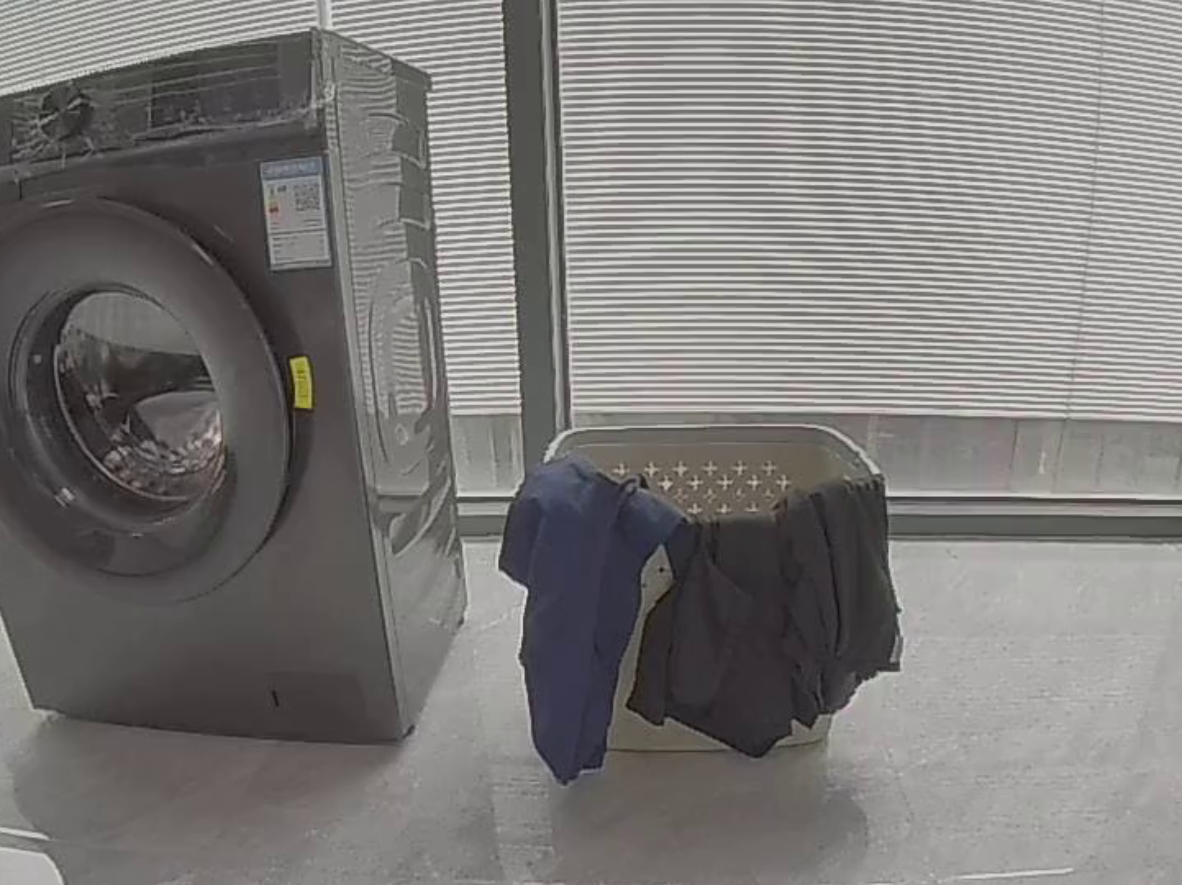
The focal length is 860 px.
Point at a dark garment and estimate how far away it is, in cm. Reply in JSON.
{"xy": [769, 621], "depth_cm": 91.5}
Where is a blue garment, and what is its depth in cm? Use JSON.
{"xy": [584, 535], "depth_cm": 87.7}
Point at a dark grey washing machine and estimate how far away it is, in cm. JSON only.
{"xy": [169, 264], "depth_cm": 79.5}
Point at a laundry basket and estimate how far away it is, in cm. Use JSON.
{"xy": [704, 474], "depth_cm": 114.4}
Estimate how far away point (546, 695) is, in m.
0.928
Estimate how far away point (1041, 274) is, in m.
1.500
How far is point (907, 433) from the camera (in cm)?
165.4
